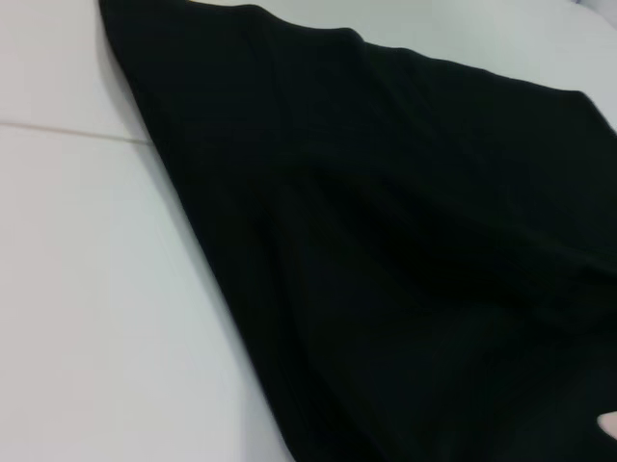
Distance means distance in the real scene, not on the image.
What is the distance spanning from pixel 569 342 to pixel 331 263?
0.153 metres

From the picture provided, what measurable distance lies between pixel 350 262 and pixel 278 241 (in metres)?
0.043

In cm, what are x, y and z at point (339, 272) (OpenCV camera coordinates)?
(2.0, 2.0, 30.5)

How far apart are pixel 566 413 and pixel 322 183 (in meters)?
0.179

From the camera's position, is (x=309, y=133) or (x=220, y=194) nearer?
(x=220, y=194)

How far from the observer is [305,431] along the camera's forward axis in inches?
9.24

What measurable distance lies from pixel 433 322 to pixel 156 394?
15.2cm

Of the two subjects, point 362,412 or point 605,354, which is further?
point 605,354

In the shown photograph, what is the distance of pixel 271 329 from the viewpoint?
0.263m

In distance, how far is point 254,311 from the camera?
0.876 feet

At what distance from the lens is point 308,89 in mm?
421

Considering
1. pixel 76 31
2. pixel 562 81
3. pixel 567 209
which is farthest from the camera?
pixel 562 81

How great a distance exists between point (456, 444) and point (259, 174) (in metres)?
0.170

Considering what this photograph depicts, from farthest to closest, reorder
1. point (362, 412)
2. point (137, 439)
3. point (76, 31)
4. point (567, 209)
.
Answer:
point (567, 209), point (76, 31), point (362, 412), point (137, 439)

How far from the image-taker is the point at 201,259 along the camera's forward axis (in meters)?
0.277

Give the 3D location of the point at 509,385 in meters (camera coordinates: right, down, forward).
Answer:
(0.104, 0.076, 0.298)

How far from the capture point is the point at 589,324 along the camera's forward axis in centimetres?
36.3

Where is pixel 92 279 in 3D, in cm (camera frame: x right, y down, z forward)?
(-8.7, 1.9, 24.5)

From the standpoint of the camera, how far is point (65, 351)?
21.8 cm

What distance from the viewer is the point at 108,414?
0.680 feet

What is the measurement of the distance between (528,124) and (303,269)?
13.74 inches

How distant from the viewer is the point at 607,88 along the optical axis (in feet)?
2.526

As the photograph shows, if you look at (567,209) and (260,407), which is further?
(567,209)
